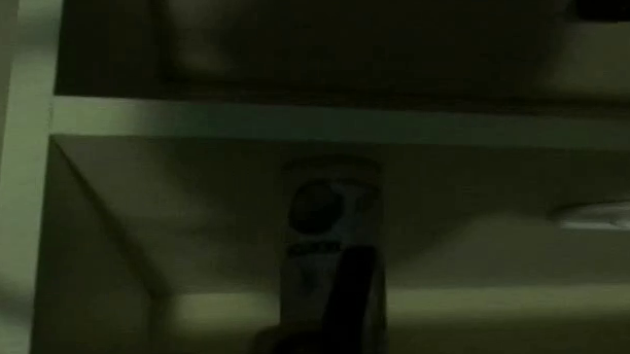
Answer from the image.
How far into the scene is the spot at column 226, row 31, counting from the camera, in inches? about 23.5 in
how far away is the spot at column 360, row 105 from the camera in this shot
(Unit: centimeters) about 70.5 cm
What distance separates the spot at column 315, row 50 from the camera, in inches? about 24.6 in
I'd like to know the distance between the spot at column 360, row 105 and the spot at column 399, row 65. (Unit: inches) about 2.8 in
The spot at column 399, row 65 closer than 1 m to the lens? yes
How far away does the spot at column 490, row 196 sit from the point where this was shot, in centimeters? about 34.2 cm
